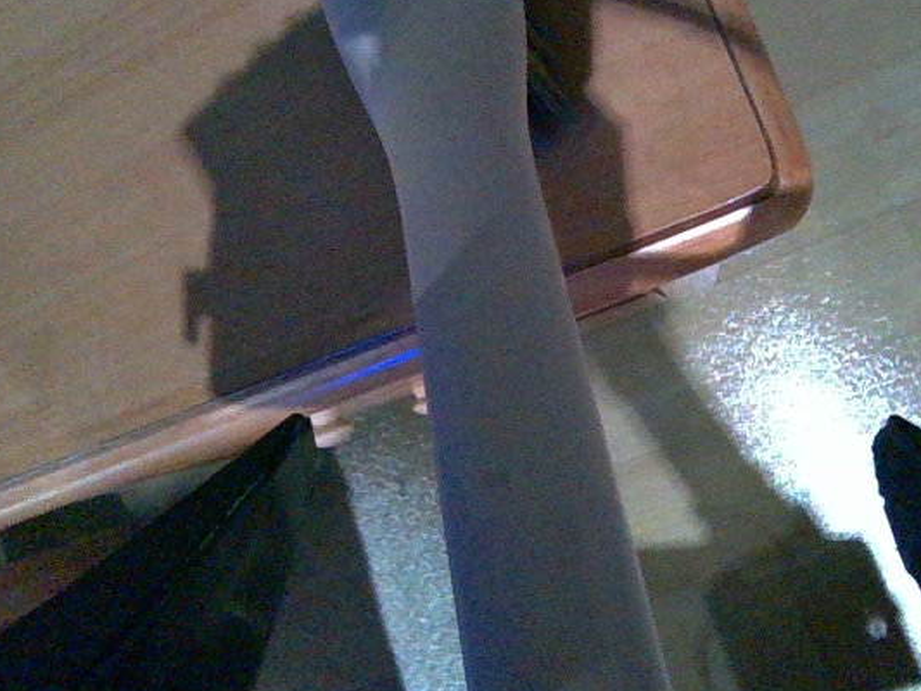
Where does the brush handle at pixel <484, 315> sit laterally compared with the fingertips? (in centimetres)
left by 1.5 centimeters
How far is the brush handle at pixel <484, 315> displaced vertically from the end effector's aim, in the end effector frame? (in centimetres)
up by 1.6 centimeters
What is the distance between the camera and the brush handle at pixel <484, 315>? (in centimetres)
10.0 centimeters
